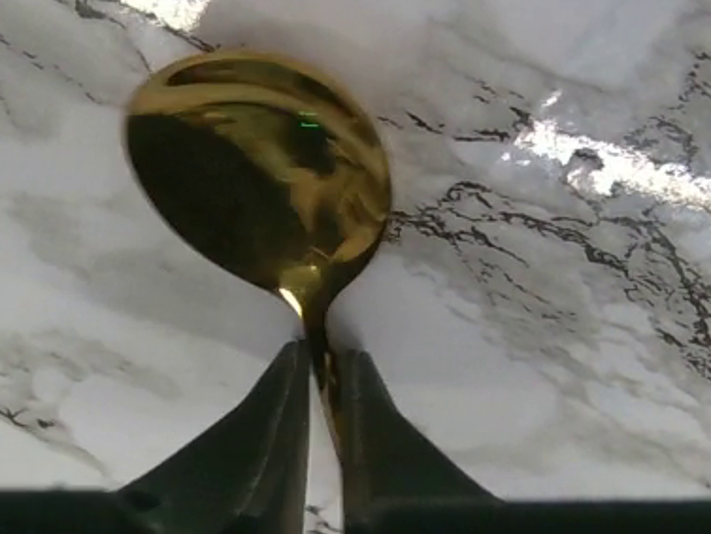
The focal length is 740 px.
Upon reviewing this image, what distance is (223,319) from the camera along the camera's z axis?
0.147 m

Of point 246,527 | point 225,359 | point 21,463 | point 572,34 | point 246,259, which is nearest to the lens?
point 246,527

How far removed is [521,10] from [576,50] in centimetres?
1.1

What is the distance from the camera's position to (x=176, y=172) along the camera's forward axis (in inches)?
4.89

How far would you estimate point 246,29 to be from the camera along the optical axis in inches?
4.46

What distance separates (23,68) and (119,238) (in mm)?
34

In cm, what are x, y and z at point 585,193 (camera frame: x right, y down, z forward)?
(3.9, -1.2, 12.5)

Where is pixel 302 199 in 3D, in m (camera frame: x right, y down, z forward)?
(-0.009, -0.011, 0.125)

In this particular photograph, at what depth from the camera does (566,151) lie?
0.396 ft

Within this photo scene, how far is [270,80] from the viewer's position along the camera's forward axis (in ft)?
0.377

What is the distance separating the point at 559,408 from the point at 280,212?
0.073 metres

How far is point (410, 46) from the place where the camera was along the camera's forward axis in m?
0.113

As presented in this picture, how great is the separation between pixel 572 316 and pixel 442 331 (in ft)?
0.082

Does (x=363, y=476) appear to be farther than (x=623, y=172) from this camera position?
No

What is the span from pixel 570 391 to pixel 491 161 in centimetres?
5.6

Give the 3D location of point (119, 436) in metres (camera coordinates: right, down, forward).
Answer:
(-0.054, 0.039, 0.170)

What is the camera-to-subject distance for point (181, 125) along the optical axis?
0.392 ft

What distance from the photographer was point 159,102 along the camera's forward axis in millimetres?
118

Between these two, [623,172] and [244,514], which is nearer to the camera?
[244,514]

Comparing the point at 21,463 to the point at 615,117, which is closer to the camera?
the point at 615,117

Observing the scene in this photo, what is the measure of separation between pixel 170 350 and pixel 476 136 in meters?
0.077

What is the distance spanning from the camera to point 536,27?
110mm

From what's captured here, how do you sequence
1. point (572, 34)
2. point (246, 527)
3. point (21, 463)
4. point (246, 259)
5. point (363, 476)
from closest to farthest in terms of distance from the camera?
point (246, 527), point (363, 476), point (572, 34), point (246, 259), point (21, 463)
